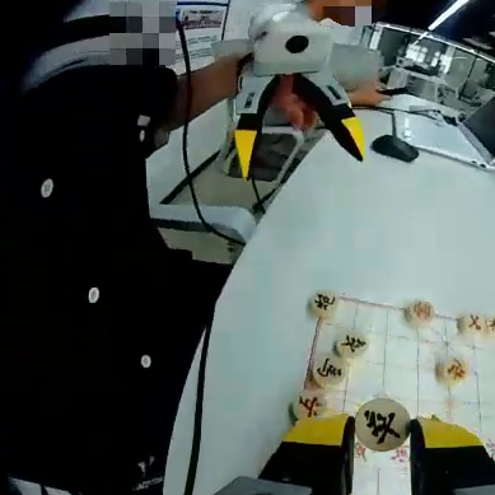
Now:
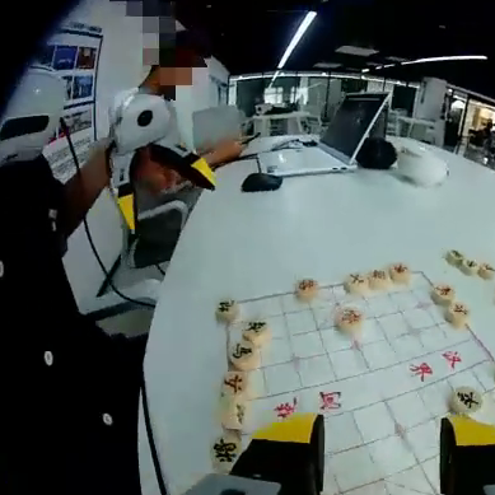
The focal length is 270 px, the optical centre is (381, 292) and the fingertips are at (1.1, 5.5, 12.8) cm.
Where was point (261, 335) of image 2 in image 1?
[357, 357]
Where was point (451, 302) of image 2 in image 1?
out of view
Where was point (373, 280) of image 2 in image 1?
[489, 330]
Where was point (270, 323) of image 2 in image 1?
[370, 343]
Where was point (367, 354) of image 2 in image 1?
[455, 414]
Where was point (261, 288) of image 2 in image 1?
[369, 290]
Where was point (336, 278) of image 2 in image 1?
[452, 310]
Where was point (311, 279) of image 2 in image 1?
[428, 303]
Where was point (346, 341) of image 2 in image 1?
[441, 393]
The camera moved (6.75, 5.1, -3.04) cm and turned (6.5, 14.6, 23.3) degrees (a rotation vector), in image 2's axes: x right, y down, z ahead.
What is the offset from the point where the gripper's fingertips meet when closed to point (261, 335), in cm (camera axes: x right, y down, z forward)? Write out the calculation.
Same point in image 1: (357, 357)
Lens distortion: noticeable, but triangulation still works here
With the camera's turn undone = (357, 357) rotated by (-6.5, -14.6, -23.3) degrees = (322, 413)
Parallax in y = 413 - 335 = 78 px
Pixels from centre = 413 - 292 = 121 px
Depth = (focal length * move down - pixels from centre * move ahead) / parallax = (270 * 5.1 - 121 * (-3.04)) / 78 = (1377 - (-367.84)) / 78 = 1744.84 / 78 = 22.4 cm
Right of the camera ~ -10.9 cm
Down from the camera ~ 3.8 cm
From the fingertips = (right, down, depth) - fingertips = (-10.9, 3.8, 22.4) - (1.1, 5.5, 12.8) = (-12.0, -1.7, 9.6) cm
Between the fingers? no
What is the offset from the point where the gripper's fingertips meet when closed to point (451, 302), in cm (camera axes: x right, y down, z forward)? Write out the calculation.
Same point in image 1: out of view, so can't triangulate
Depth ~ 31.1 cm
Right of the camera = (x - centre x) * depth / focal length = (451 - 381) * 31.1 / 270 = 8.1 cm
Down from the camera = (y - centre y) * depth / focal length = (302 - 292) * 31.1 / 270 = 1.2 cm
From the fingertips = (right, down, depth) - fingertips = (8.1, 1.2, 31.1) - (1.1, 5.5, 12.8) = (7.0, -4.3, 18.3) cm
Between the fingers? no
